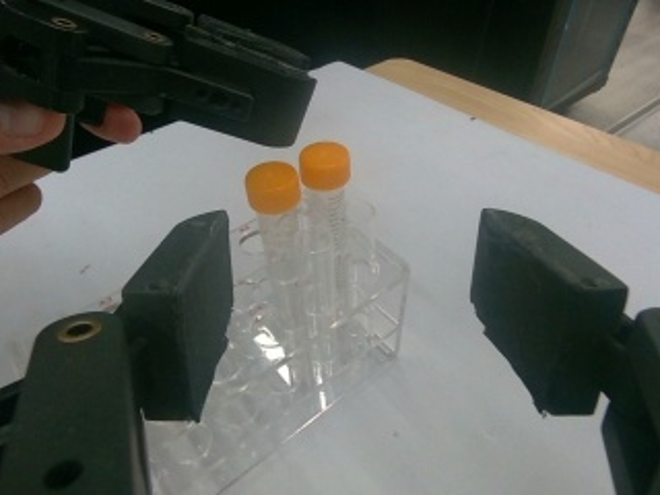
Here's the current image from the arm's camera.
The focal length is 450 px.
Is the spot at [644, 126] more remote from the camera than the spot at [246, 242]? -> Yes
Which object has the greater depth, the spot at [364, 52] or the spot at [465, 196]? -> The spot at [364, 52]
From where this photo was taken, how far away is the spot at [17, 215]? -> 6.7 inches
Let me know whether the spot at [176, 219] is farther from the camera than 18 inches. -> No
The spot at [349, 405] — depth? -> 9.1 inches
